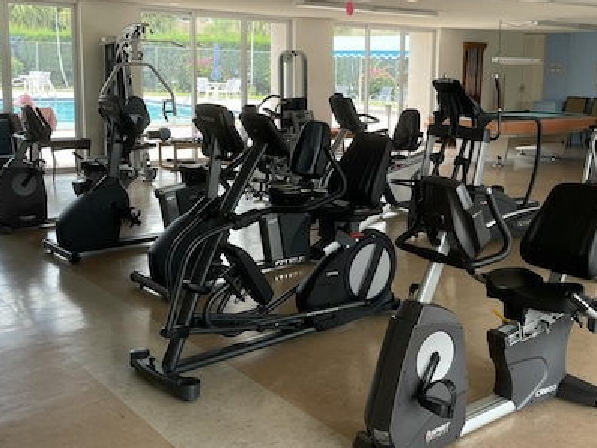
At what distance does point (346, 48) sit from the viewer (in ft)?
44.9

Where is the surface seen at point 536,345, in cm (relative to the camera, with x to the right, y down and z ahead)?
(110, 56, 316)

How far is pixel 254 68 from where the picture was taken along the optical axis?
1242cm

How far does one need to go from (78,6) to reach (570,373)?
8.93 metres

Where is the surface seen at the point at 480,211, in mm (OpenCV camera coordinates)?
(736, -51, 2745)

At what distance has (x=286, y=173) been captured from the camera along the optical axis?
7.18 metres

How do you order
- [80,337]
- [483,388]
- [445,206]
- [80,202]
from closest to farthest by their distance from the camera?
[445,206], [483,388], [80,337], [80,202]

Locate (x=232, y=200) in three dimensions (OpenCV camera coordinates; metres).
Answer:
(-0.34, -0.12, 3.66)

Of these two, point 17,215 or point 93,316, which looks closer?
point 93,316

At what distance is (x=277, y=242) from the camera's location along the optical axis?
16.7ft

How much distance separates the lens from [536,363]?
3188mm

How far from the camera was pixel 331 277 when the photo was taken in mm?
4251

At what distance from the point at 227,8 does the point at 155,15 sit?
4.06ft

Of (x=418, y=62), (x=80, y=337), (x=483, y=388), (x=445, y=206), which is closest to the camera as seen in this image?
(x=445, y=206)

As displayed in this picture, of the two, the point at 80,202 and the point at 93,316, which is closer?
the point at 93,316

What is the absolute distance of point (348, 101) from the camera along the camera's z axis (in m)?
7.39

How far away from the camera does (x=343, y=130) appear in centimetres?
741

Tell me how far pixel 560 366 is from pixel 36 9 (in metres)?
9.23

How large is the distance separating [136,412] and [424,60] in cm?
1236

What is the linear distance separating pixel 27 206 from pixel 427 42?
391 inches

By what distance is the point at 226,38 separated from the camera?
1200 cm

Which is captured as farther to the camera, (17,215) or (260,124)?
(17,215)

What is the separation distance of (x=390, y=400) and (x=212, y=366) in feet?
4.37
